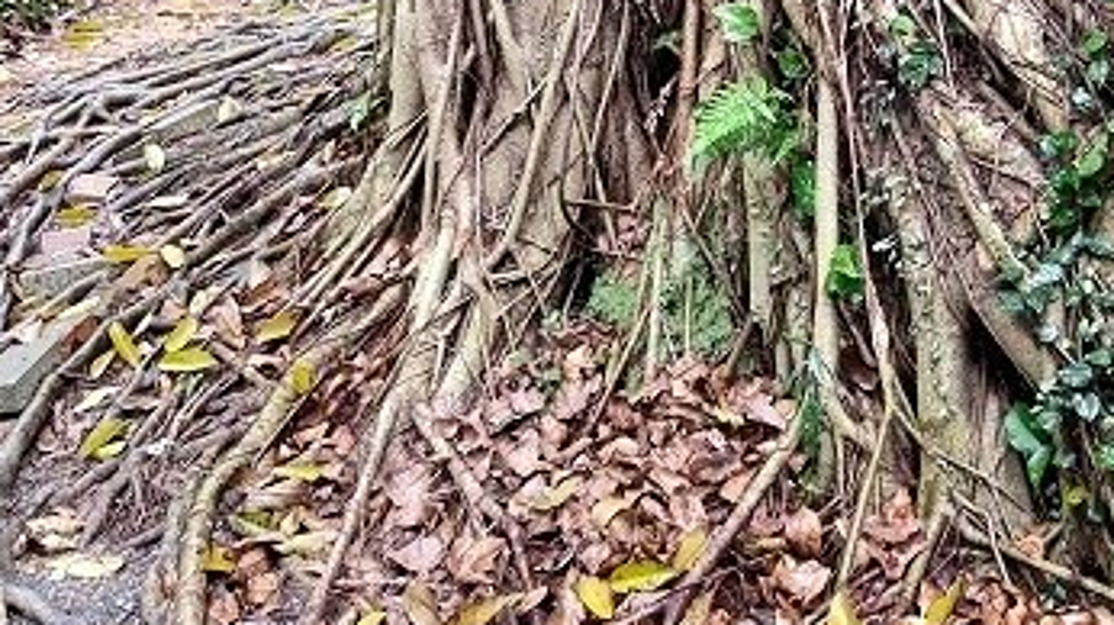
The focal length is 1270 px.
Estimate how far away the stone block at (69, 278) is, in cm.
387.3
